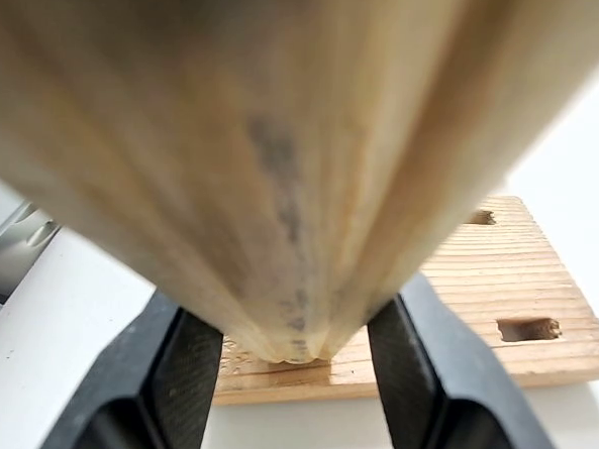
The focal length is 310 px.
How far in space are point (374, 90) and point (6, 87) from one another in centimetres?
3.8

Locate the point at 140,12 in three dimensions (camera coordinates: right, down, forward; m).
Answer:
(-0.014, -0.019, 0.028)

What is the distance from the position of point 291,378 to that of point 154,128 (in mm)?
107

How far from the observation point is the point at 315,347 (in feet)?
0.29

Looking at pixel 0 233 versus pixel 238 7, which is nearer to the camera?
pixel 238 7

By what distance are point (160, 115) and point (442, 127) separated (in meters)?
0.03

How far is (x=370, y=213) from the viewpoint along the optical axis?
0.05m

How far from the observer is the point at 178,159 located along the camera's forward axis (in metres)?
0.04

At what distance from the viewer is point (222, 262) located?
0.05 meters

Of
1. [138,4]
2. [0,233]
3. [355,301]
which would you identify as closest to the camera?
[138,4]

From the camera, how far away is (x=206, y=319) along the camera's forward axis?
0.235 feet

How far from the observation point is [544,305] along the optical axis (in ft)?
0.48

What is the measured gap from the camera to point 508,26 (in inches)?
1.17

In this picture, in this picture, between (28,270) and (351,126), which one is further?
(28,270)

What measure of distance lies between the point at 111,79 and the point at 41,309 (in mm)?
225

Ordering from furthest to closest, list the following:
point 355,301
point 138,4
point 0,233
point 0,233 > point 355,301 > point 138,4

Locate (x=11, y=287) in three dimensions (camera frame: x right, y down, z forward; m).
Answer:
(-0.190, 0.042, 0.203)

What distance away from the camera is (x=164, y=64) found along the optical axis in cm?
3.1

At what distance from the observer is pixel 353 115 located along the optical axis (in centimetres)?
3.5

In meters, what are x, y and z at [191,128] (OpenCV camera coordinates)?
(-0.012, -0.011, 0.035)

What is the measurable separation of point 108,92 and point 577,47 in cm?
4.8

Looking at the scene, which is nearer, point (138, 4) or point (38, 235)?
point (138, 4)
